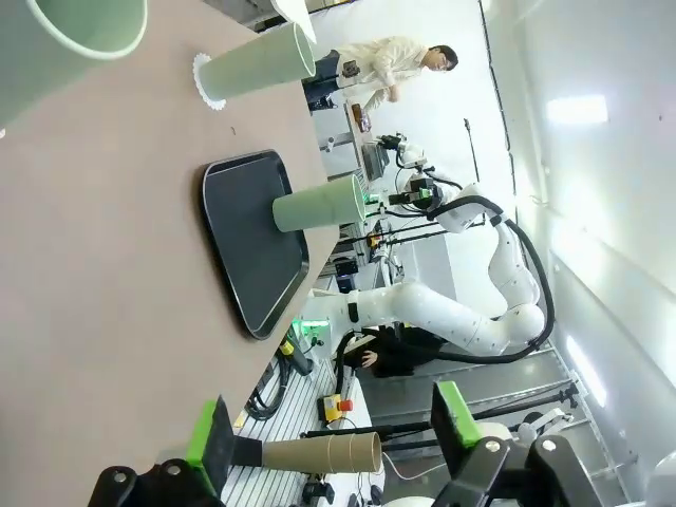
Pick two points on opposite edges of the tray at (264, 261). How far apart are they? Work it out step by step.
Physical span ≈ 26.0 cm
Edges: (234, 159), (279, 317)
Span in pixels = sqrt((279 - 234)^2 + (317 - 159)^2) = 164 px
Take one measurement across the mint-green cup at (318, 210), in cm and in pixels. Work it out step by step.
Physical span ≈ 6.9 cm
Edges: (314, 187), (322, 225)
Span in pixels = sqrt((322 - 314)^2 + (225 - 187)^2) = 39 px
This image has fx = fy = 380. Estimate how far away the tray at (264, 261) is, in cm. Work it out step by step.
Distance from the camera = focal length * physical span / span in pixels = 380 * 26.0 / 164 = 60.2 cm
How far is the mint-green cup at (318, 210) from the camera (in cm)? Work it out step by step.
Distance from the camera = focal length * physical span / span in pixels = 380 * 6.9 / 39 = 67.2 cm
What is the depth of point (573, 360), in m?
3.39
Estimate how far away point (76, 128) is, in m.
0.27
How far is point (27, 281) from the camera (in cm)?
21.2
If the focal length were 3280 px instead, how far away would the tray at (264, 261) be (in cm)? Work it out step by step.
Distance from the camera = focal length * physical span / span in pixels = 3280 * 26.0 / 164 = 520.0 cm
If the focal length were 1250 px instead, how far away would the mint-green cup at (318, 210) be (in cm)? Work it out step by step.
Distance from the camera = focal length * physical span / span in pixels = 1250 * 6.9 / 39 = 221.2 cm
